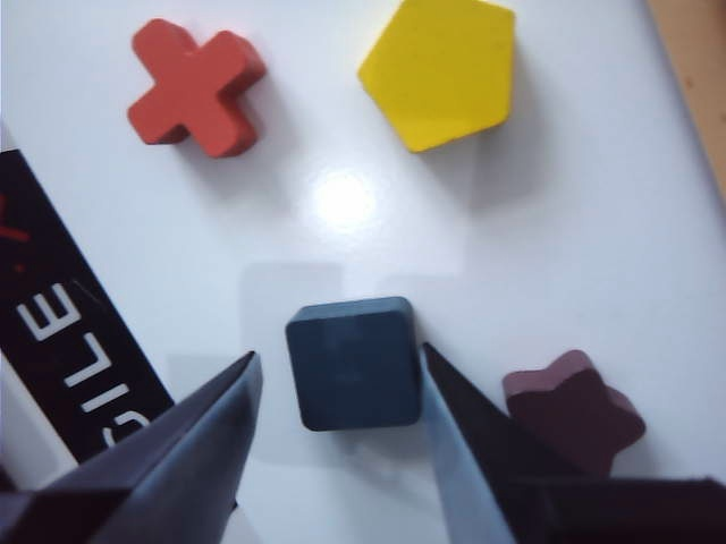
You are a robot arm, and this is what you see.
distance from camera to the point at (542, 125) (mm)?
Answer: 128
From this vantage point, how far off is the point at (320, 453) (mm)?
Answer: 160
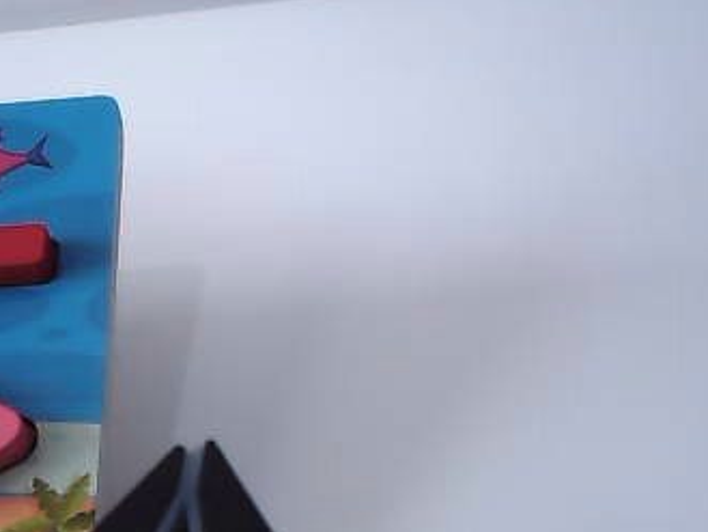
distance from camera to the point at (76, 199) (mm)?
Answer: 244
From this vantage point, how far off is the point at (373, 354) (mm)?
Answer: 294
